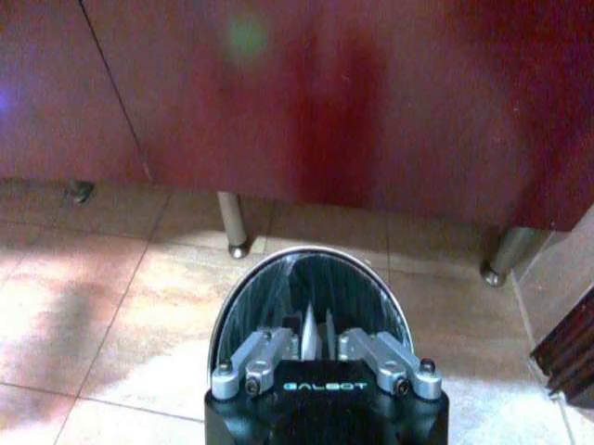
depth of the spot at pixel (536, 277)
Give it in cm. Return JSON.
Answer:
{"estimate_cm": 60.7}
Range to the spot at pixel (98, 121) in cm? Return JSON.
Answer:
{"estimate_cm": 52.3}
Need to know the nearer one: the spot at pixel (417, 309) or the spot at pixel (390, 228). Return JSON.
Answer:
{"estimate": "spot at pixel (417, 309)"}
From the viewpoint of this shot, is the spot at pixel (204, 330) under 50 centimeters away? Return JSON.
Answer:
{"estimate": false}
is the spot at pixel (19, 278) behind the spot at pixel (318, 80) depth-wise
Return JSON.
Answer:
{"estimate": true}
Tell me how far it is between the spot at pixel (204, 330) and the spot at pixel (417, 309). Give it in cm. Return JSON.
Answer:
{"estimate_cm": 46.7}
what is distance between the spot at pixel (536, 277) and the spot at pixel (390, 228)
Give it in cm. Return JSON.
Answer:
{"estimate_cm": 30.9}
